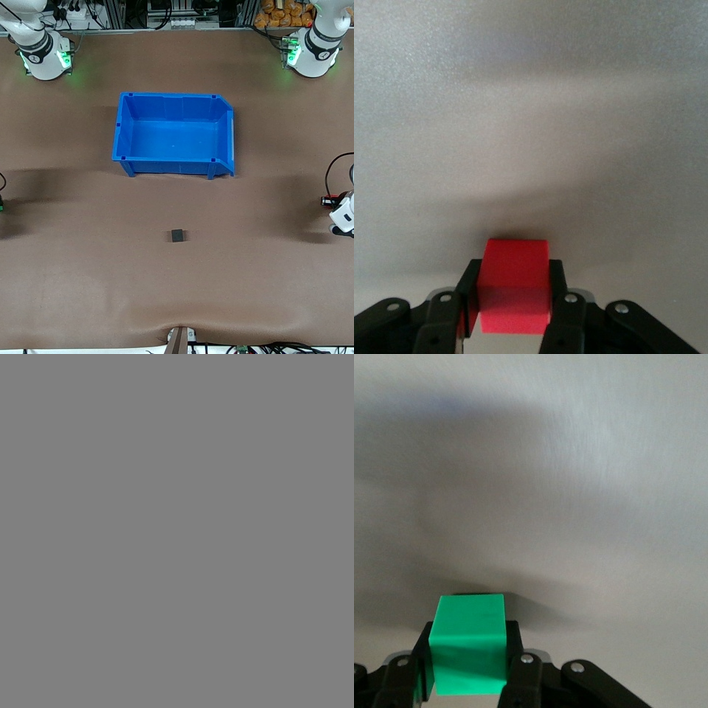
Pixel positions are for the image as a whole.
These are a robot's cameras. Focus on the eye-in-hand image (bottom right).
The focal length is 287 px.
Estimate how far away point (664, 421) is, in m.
0.126
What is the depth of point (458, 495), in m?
0.140
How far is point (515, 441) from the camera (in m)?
0.131
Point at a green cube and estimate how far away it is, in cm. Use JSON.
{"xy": [469, 645], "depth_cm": 12.6}
